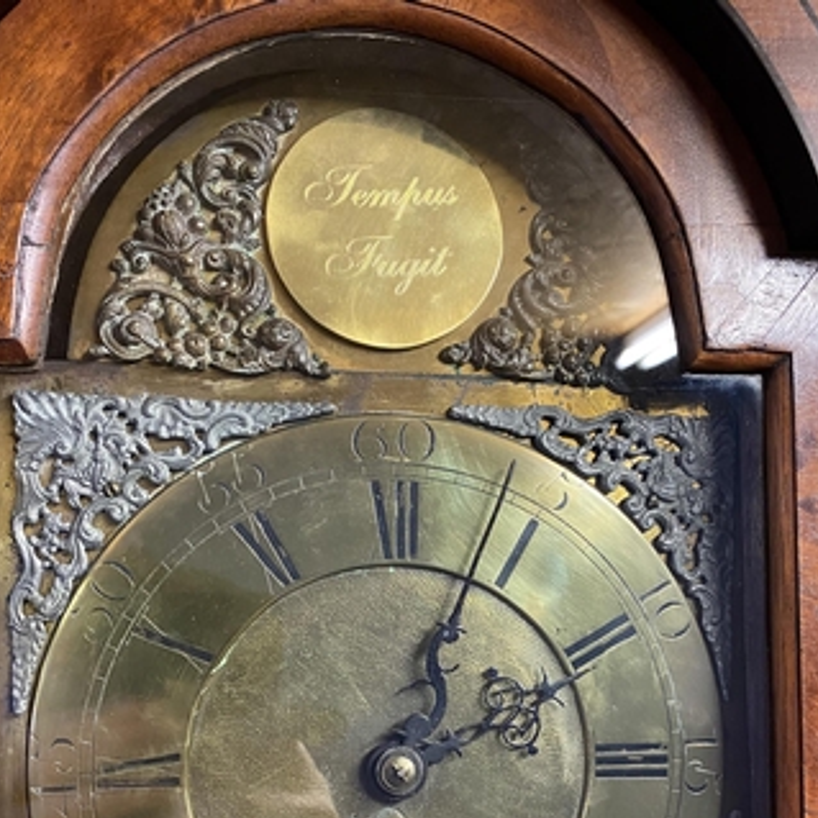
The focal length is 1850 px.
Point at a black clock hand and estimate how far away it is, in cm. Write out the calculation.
Pixel: (419, 729)
Edges: (388, 798), (514, 460)
Size in the image = √((514 − 388)² + (798 − 460)²) = 361 px
Actual size ≈ 14.4 cm
Distance from the camera = focal length × actual size ÷ size in the image = 1850 × 14.4 ÷ 361 = 73.8 cm
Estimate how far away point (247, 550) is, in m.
0.736
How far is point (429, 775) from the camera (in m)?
0.743
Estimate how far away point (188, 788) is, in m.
0.728
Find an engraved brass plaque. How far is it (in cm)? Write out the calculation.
Pixel: (383, 229)
Edges: (303, 137), (465, 319)
Size in the image = √((465 − 303)² + (319 − 137)²) = 244 px
Actual size ≈ 9.9 cm
Distance from the camera = focal length × actual size ÷ size in the image = 1850 × 9.9 ÷ 244 = 75.1 cm
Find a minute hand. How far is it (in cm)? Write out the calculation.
Pixel: (450, 637)
Edges: (414, 742), (514, 460)
Size in the image = √((514 − 414)² + (742 − 460)²) = 299 px
Actual size ≈ 12.0 cm
Distance from the camera = focal length × actual size ÷ size in the image = 1850 × 12.0 ÷ 299 = 74.2 cm
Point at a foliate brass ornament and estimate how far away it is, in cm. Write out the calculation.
Pixel: (101, 488)
Edges: (8, 629), (185, 398)
Size in the image = √((185 − 8)² + (629 − 398)²) = 291 px
Actual size ≈ 11.4 cm
Distance from the camera = focal length × actual size ÷ size in the image = 1850 × 11.4 ÷ 291 = 72.5 cm
